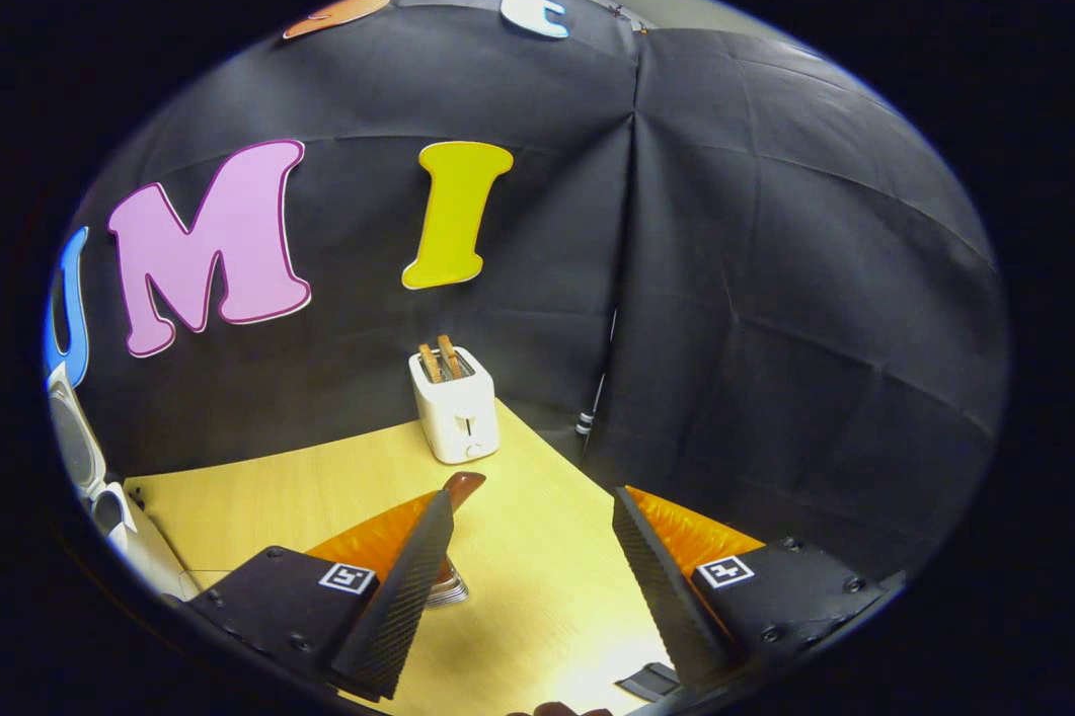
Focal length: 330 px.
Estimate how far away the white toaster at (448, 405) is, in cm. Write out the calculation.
Real span ≈ 12.7 cm
Edges: (419, 412), (494, 395)
Span in pixels = √((494 − 419)² + (412 − 395)²) = 77 px
Depth = focal length × real span / span in pixels = 330 × 12.7 / 77 = 54.4 cm
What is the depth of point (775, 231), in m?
0.405
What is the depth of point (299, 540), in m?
0.342
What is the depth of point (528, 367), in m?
0.730
